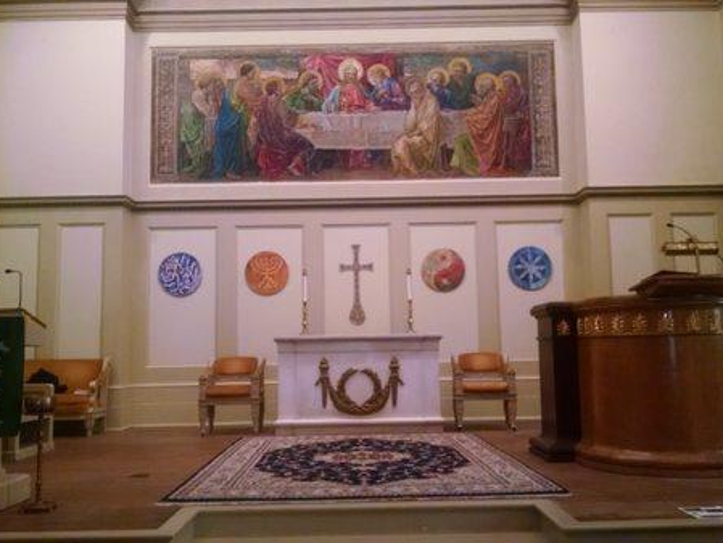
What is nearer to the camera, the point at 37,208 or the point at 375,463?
the point at 375,463

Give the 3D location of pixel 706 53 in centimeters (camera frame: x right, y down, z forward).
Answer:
(478, -302, 1034)

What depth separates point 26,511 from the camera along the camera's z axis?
14.0ft

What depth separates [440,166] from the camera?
10584 millimetres

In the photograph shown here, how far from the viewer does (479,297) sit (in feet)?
33.9

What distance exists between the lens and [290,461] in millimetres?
6052

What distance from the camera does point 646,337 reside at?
5.15m

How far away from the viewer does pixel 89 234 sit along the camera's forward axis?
10019mm

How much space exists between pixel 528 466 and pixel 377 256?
5148mm

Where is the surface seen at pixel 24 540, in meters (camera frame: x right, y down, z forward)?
(-1.61, 1.29, 3.55)

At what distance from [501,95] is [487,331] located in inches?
133

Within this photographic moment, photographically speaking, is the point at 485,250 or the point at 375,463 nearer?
the point at 375,463

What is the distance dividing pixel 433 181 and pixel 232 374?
12.7 ft

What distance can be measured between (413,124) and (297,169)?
1.77m

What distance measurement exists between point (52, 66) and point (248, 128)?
280cm

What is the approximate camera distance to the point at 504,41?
10.8 meters

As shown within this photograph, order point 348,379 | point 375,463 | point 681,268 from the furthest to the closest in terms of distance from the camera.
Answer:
1. point 681,268
2. point 348,379
3. point 375,463

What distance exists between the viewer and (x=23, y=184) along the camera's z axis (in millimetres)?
10092

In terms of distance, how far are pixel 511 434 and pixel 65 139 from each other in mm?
7006

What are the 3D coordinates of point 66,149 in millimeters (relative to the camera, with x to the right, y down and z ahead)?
(-4015, -1668, 10103)

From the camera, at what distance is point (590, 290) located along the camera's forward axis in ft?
33.0

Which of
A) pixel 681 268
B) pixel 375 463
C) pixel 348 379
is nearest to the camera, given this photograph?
pixel 375 463

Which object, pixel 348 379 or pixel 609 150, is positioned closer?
pixel 348 379
